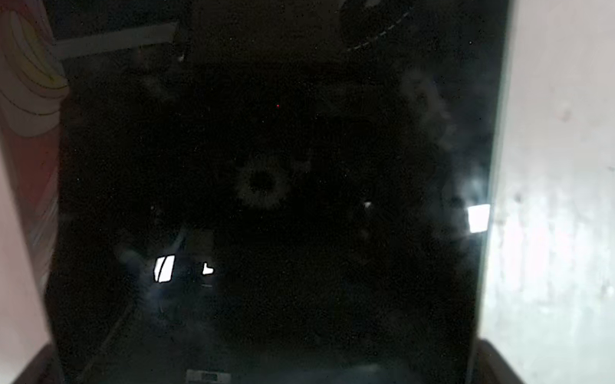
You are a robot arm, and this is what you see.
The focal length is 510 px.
farther item, the surface at (67, 241) vs the surface at (560, 270):
surface at (560, 270)
measured depth of the surface at (113, 290) (centimeters):
8.2
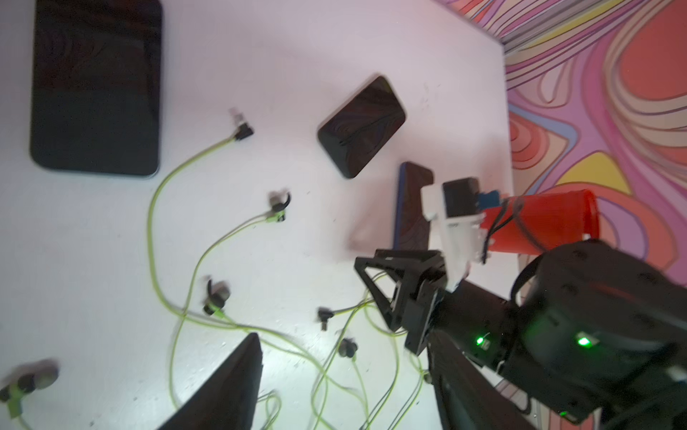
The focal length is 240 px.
farther item, the angled phone at pixel (360, 126) vs the dark plug at pixel (244, 129):
angled phone
measured depth of the surface at (479, 291) (centimeters):
22.3
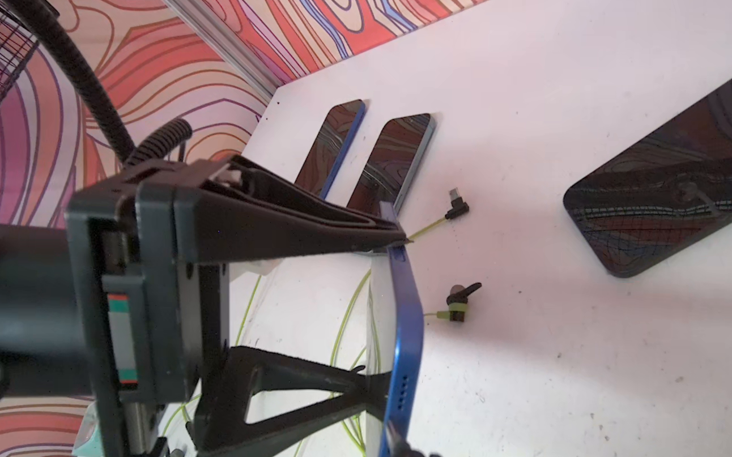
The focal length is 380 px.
farther item, the surface at (524, 267) vs the surface at (177, 291):
surface at (524, 267)
measured depth of the surface at (595, 324) (centimeters):
19.7
